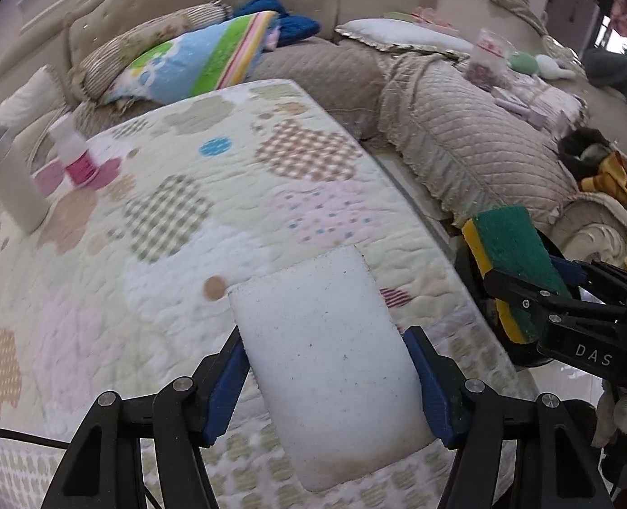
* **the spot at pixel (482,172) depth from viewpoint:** 27 in.
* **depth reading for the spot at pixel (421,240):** 10 in.
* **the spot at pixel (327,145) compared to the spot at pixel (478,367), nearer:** The spot at pixel (478,367).
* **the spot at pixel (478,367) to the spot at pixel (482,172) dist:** 27 in.
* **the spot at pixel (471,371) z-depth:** 7 in.
